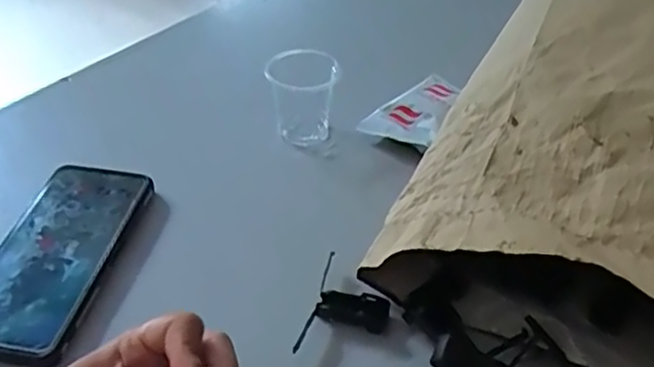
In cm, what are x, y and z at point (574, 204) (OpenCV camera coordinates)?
(14.8, 1.3, 38.0)

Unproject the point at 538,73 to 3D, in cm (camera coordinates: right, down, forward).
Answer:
(15.7, -8.2, 47.0)

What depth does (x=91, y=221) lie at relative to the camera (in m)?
0.463

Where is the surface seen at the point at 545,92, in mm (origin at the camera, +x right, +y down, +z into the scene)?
(157, -65, 456)

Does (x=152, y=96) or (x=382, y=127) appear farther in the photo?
(x=152, y=96)

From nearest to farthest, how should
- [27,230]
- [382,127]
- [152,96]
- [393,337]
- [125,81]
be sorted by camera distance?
[393,337]
[27,230]
[382,127]
[125,81]
[152,96]

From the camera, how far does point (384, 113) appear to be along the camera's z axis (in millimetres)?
579

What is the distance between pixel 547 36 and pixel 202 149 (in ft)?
1.998

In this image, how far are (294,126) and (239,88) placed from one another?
0.371 meters

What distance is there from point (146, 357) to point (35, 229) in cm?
19.2

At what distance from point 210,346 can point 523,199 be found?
20.3 cm

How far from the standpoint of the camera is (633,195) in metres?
0.377

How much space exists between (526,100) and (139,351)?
0.312 meters

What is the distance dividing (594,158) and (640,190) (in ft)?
0.122

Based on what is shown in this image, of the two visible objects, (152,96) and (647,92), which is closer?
(647,92)

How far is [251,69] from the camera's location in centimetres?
92.6

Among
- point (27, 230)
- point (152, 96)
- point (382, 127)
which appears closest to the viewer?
point (27, 230)

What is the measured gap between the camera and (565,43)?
0.497 meters

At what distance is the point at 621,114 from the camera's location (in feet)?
1.399

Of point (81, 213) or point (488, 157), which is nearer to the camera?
point (488, 157)

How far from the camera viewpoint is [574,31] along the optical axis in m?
0.507

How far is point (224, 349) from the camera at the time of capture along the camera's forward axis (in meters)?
0.337

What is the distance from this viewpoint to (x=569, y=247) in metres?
0.339
